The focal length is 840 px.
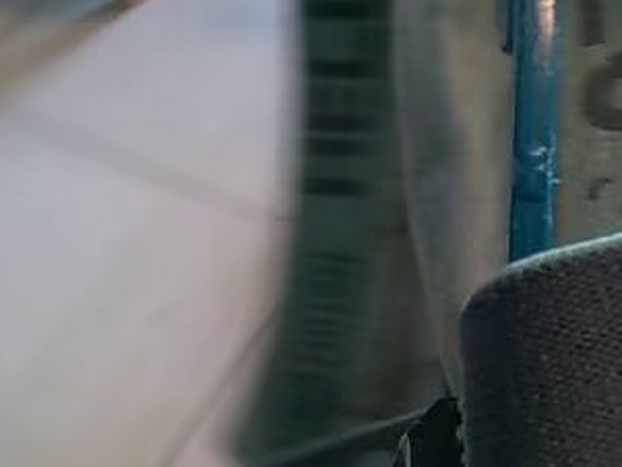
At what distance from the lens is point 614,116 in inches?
3.11

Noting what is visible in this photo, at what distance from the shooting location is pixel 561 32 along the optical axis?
8.7cm

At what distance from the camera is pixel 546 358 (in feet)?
0.19

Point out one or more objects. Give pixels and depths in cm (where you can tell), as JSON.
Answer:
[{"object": "blue hanger", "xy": [532, 54]}, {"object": "grey cloth", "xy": [573, 383], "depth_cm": 5.8}]

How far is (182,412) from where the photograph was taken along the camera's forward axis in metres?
0.86

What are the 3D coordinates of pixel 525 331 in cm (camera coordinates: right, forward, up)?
(1.6, 5.9, -0.7)

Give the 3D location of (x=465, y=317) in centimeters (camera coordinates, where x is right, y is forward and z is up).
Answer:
(1.2, 6.3, -0.6)

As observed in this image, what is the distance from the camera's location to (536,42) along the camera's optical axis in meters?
0.09

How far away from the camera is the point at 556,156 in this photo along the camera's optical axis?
80 millimetres

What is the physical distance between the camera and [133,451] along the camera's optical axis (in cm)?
84.6

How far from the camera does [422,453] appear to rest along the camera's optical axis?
0.08 metres
